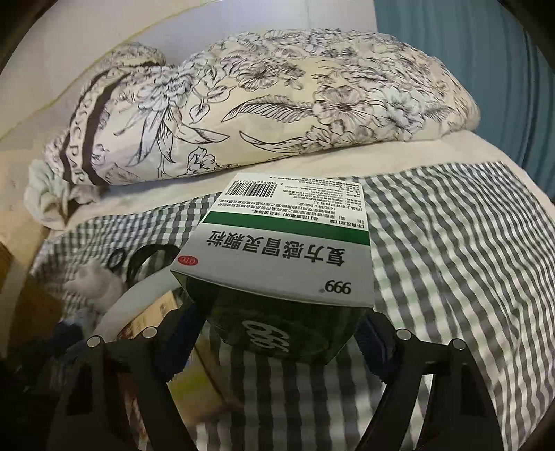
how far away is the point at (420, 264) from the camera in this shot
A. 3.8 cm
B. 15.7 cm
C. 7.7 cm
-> B
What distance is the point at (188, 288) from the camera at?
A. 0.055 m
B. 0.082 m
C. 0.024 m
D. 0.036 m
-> B
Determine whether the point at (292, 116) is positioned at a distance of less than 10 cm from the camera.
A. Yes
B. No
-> B
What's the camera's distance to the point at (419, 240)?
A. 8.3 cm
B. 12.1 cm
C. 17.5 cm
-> C
